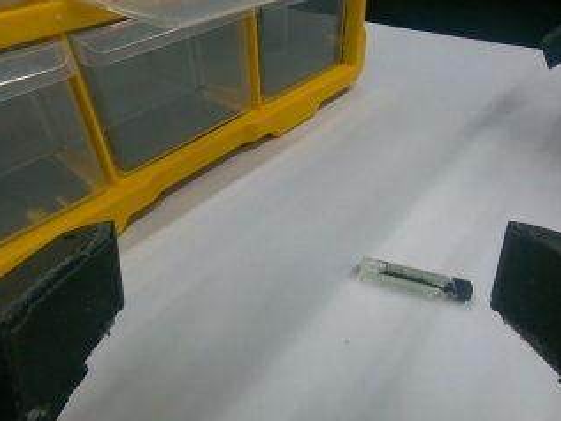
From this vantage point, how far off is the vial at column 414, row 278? about 19 cm
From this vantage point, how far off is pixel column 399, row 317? about 18 cm
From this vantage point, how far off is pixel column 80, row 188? about 20 cm
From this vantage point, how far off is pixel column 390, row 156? about 28 cm
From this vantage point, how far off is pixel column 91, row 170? about 20 cm
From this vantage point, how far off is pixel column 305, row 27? about 30 cm
